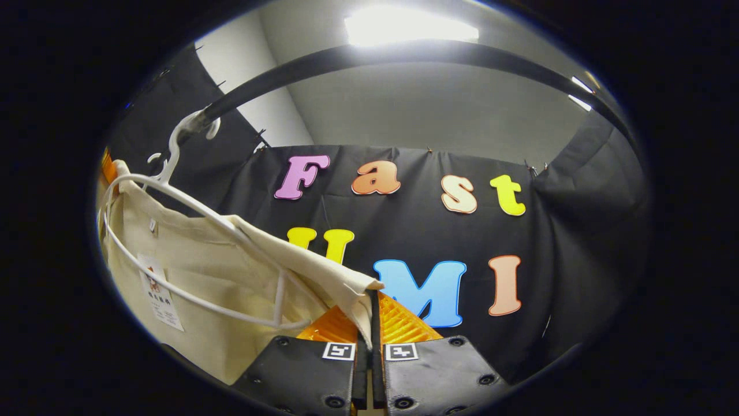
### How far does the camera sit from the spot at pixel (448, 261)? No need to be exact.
0.6 m

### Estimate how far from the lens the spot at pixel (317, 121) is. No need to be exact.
2.2 m

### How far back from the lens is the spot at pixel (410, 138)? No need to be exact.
2.3 m

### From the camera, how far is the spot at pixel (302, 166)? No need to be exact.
0.9 m

